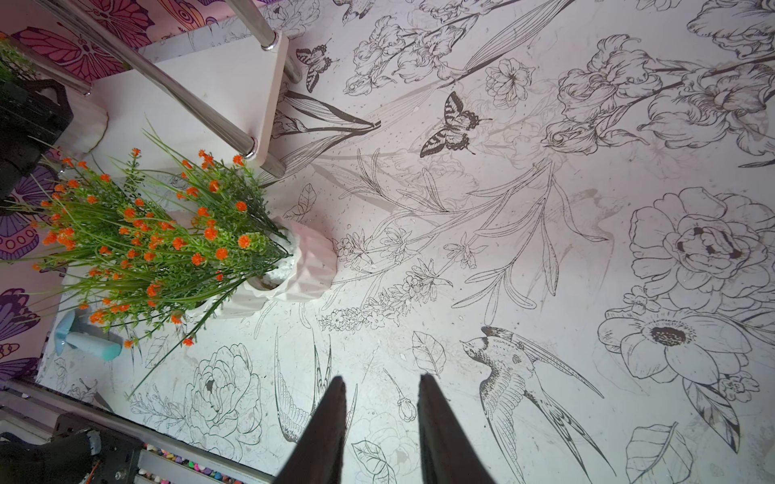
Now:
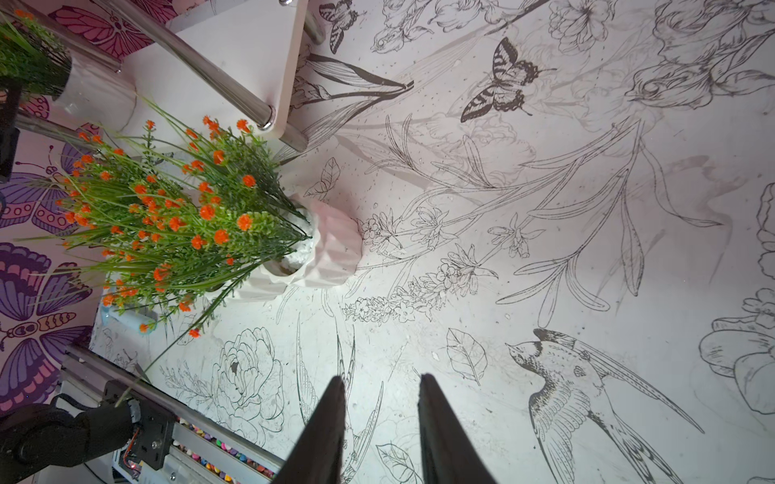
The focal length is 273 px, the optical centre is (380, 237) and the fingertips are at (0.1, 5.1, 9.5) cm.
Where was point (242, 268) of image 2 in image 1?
[231, 283]
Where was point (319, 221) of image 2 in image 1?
[300, 240]
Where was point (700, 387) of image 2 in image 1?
[600, 362]
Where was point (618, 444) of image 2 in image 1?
[546, 415]
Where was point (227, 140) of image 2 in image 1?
[220, 171]
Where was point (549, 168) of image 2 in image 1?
[489, 196]
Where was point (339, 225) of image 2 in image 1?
[317, 244]
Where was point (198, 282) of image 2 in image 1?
[189, 296]
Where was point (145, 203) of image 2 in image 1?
[136, 226]
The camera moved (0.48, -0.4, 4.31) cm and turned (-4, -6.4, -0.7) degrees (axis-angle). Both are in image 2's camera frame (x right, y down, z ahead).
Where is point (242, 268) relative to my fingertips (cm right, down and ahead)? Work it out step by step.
In image 1: (231, 283)
Lens distortion: small
With the camera's turn undone = (231, 283) rotated by (4, 6.4, 0.7) degrees = (269, 260)
Shift in x = 269 − 242 = 27 px
Pixels from centre = 269 − 380 = -111 px
Depth = (focal length × move right − pixels from centre × move ahead) / shift = (273 × 0.48 − (-111) × 4.31) / 27 = (131.04 − (-478.41)) / 27 = 609.45 / 27 = 22.6 cm
Right of the camera ≈ -11.4 cm
Down from the camera ≈ 2.4 cm
From the fingertips = (right, down, depth) − fingertips = (-11.4, 2.4, 22.6) − (0.1, 5.1, 9.5) = (-11.5, -2.7, 13.1) cm
If I closed now, would that point be between the fingertips? no
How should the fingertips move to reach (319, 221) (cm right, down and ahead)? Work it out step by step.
In image 1: (300, 240)
Lens distortion: small
With the camera's turn undone = (300, 240) rotated by (4, 6.4, 0.7) degrees = (332, 220)
Shift in x = 332 − 319 = 13 px
Pixels from centre = 332 − 380 = -48 px
Depth = (focal length × move right − pixels from centre × move ahead) / shift = (273 × 0.48 − (-48) × 4.31) / 13 = (131.04 − (-206.88)) / 13 = 337.92 / 13 = 26.0 cm
Right of the camera ≈ -5.7 cm
Down from the camera ≈ -1.4 cm
From the fingertips = (right, down, depth) − fingertips = (-5.7, -1.4, 26.0) − (0.1, 5.1, 9.5) = (-5.8, -6.5, 16.5) cm
If I closed now, would that point be between the fingertips? no
